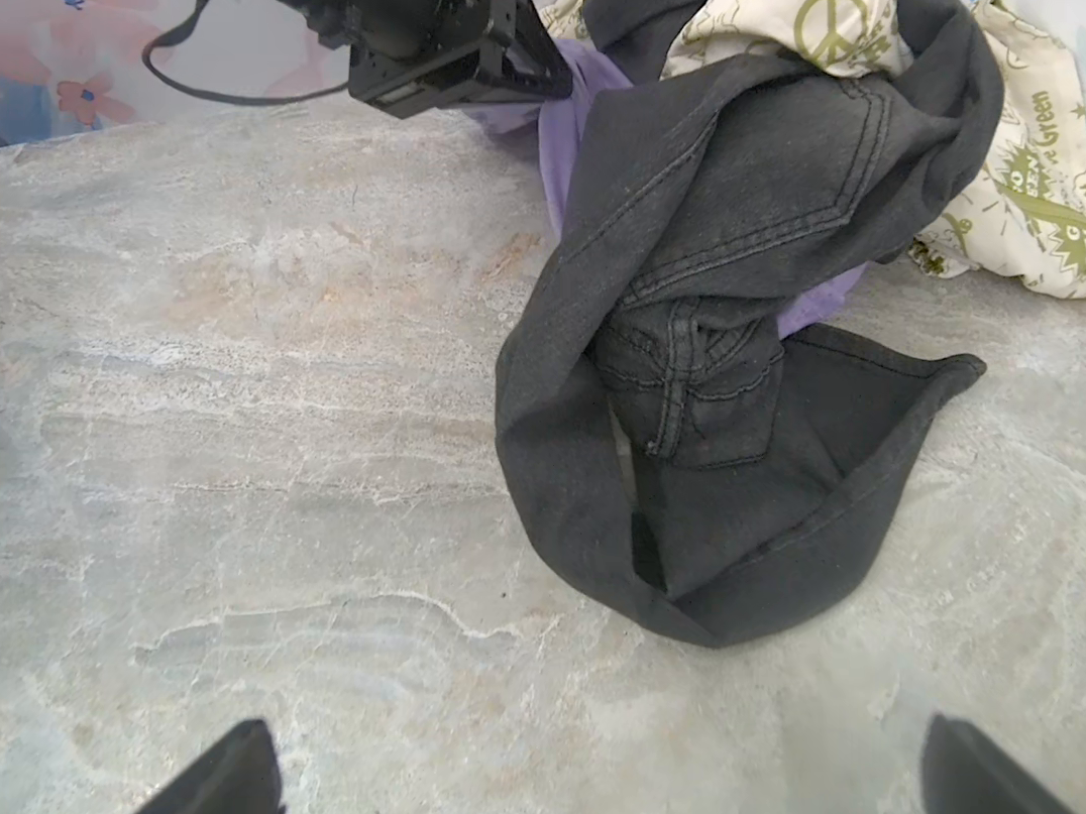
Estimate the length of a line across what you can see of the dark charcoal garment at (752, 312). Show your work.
Real span ≈ 24.3 cm
Opposite edges: (678, 639), (809, 65)
Span in pixels = √((809 − 678)² + (639 − 65)²) = 589 px
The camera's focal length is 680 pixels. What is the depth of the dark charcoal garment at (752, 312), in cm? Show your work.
Depth = focal length × real span / span in pixels = 680 × 24.3 / 589 = 28.1 cm
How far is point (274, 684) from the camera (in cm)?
29.9
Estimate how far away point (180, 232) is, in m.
0.432
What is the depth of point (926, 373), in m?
0.416
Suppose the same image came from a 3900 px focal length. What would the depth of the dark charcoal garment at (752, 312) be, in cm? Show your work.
Depth = focal length × real span / span in pixels = 3900 × 24.3 / 589 = 160.9 cm
